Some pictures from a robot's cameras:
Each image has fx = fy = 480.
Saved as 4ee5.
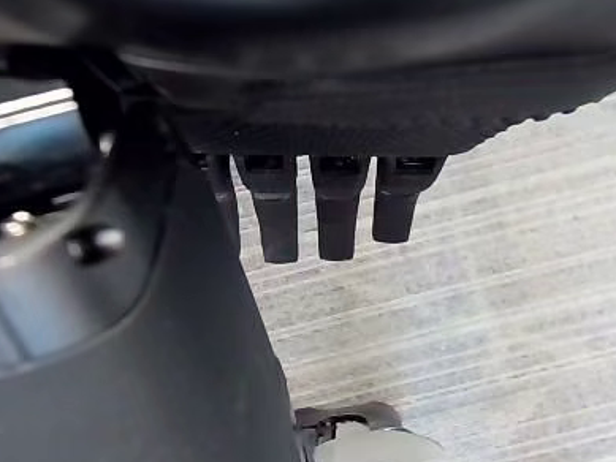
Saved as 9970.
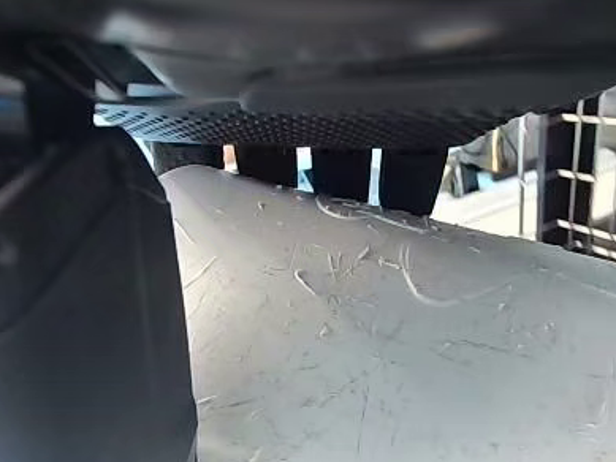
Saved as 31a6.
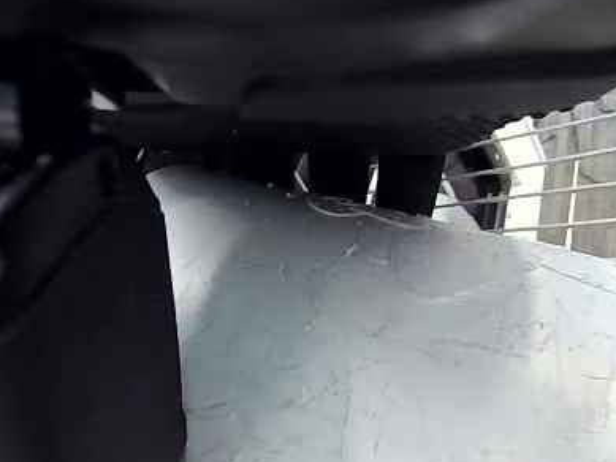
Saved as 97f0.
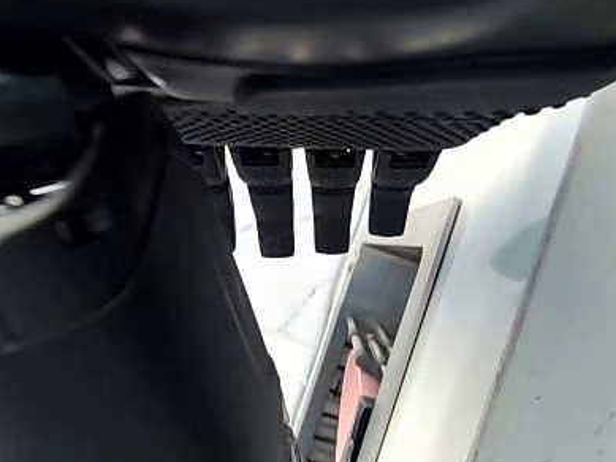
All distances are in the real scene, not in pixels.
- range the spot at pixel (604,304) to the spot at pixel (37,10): 0.15 m
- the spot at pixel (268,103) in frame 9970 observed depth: 0.06 m
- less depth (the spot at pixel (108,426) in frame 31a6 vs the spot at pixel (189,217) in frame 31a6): The spot at pixel (108,426) in frame 31a6
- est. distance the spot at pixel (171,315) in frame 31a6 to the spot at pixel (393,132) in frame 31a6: 0.05 m
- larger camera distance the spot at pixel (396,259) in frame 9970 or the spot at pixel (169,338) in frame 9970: The spot at pixel (396,259) in frame 9970
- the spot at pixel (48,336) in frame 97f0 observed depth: 0.05 m
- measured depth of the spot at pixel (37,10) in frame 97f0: 0.05 m
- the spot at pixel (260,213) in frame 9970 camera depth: 0.10 m
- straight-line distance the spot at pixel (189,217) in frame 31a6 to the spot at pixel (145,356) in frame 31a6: 0.04 m
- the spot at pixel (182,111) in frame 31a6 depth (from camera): 0.07 m
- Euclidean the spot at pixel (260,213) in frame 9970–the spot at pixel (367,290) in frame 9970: 0.03 m
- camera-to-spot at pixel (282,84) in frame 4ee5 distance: 0.06 m
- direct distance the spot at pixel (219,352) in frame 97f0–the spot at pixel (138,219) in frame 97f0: 0.02 m
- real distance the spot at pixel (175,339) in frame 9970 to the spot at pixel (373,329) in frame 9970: 0.04 m
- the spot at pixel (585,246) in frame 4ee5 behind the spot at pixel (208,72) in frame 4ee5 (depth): 0.57 m
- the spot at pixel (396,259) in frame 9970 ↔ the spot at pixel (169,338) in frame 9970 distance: 0.05 m
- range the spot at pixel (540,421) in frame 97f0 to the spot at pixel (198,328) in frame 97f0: 0.11 m
